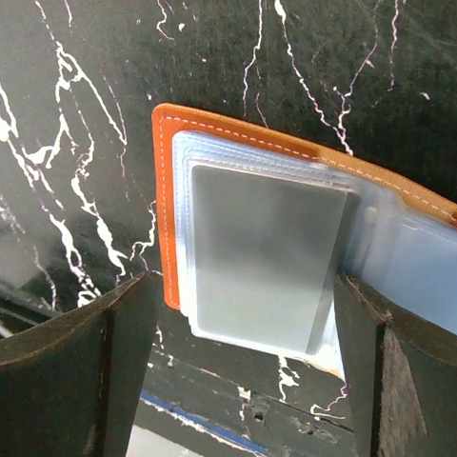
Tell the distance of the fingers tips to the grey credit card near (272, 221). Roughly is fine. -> 26mm
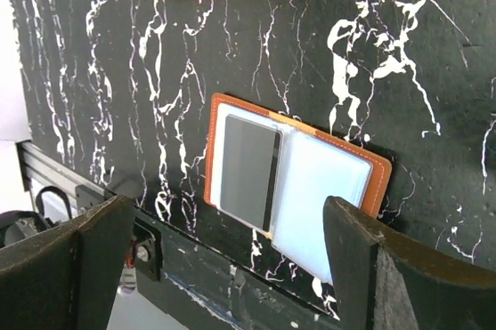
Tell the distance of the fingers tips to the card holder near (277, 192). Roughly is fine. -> 144mm
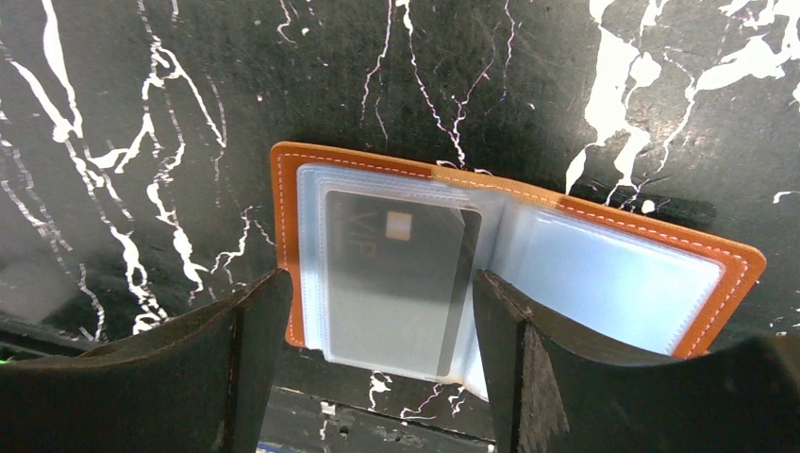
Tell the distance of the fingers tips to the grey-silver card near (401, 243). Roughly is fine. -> 15mm
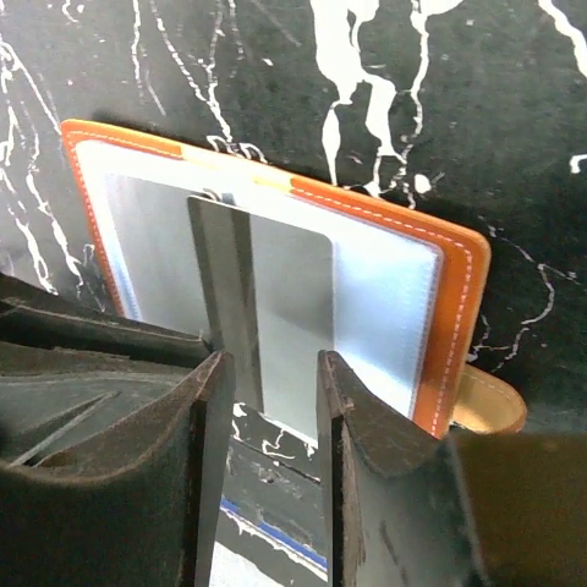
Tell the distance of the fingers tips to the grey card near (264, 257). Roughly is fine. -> 34mm
